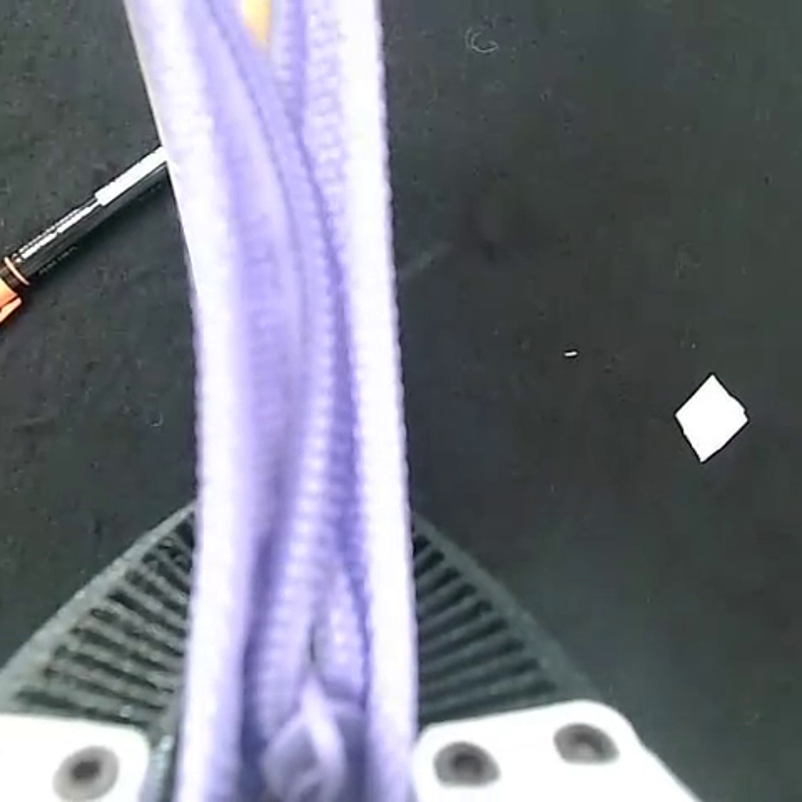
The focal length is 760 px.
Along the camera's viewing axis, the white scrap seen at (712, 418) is 26.4 cm out.
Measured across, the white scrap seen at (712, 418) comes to 2.2 cm.
